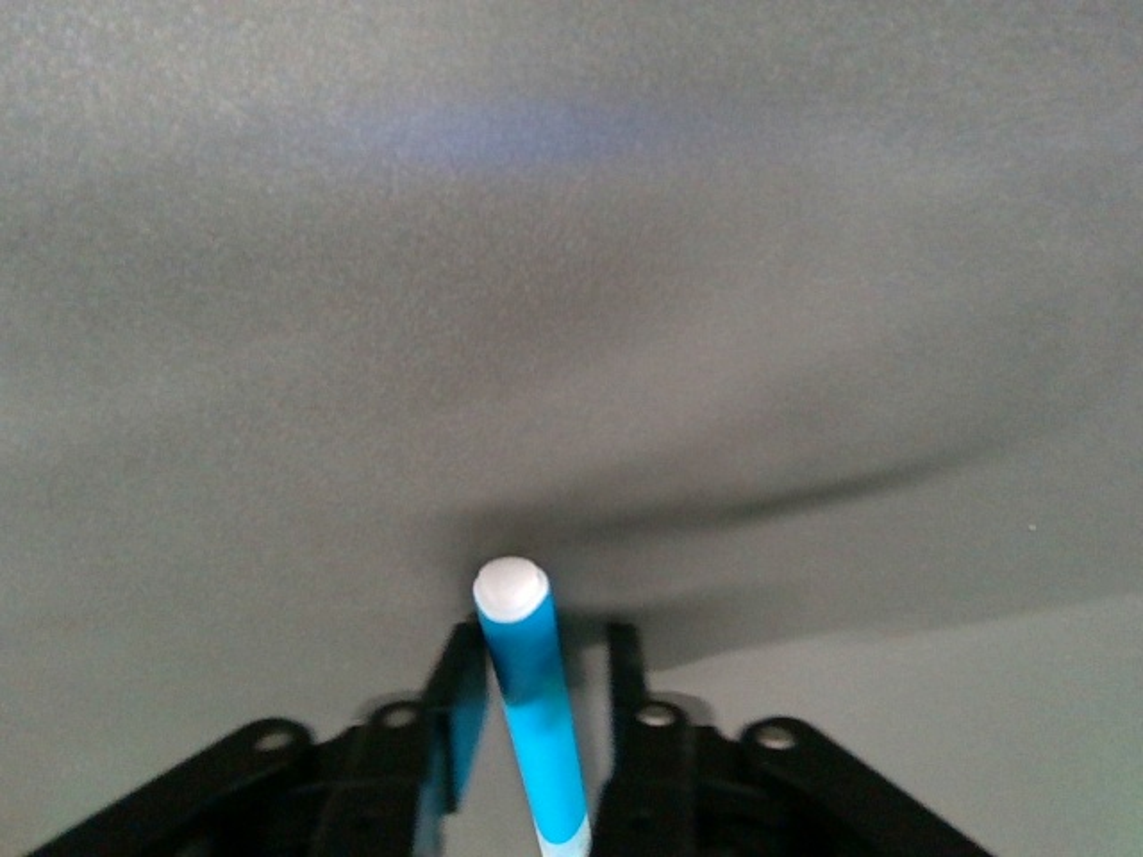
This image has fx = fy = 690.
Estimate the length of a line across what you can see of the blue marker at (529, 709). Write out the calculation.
True size ≈ 1.4 cm
Opposite edges: (505, 715), (568, 701)
Size in the image = sqrt((568 - 505)^2 + (715 - 701)^2) = 65 px
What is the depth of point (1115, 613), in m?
0.14
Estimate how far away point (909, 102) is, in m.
0.09
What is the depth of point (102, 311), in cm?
10.5
